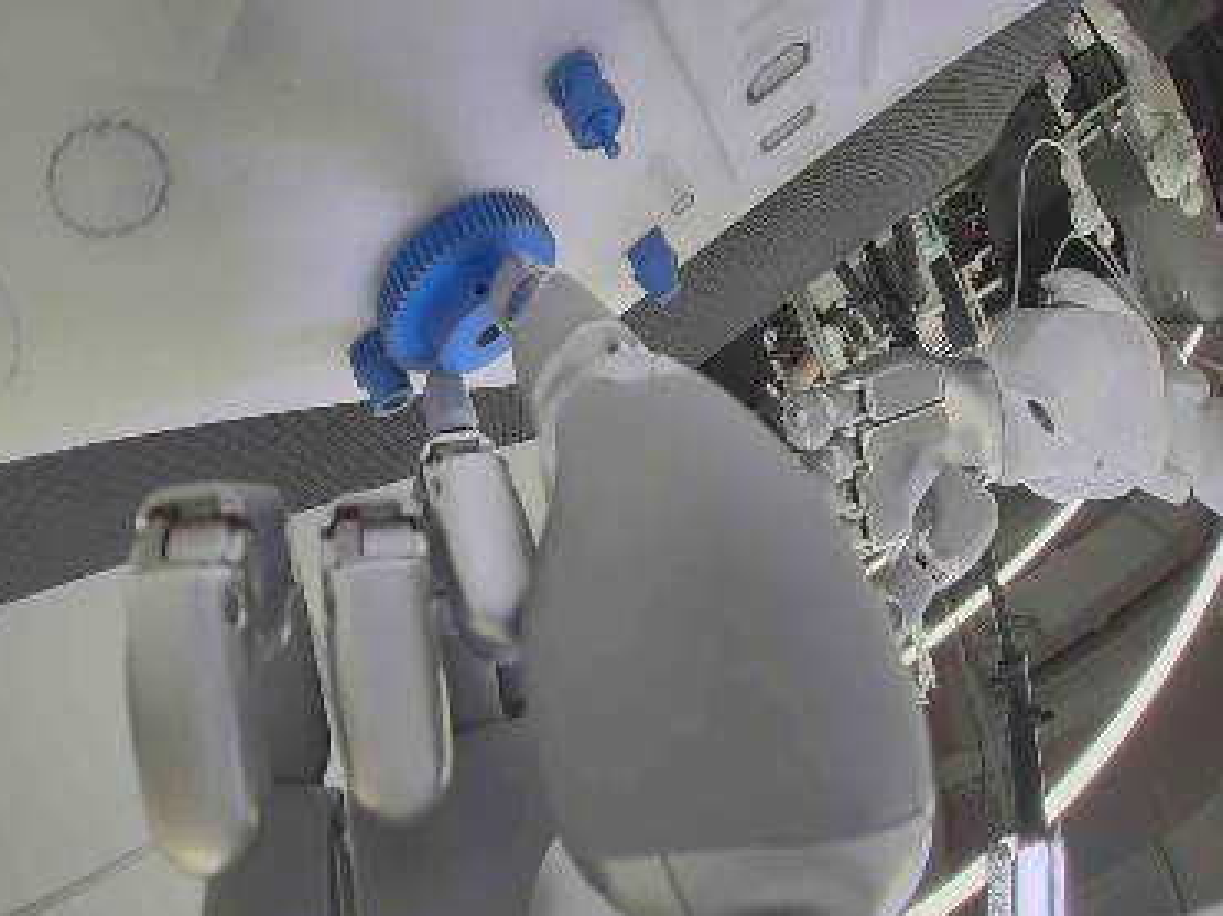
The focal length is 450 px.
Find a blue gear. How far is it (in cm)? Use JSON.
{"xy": [434, 309], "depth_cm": 12.7}
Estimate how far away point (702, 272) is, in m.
0.29
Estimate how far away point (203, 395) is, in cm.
11.8
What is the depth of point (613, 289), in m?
0.23
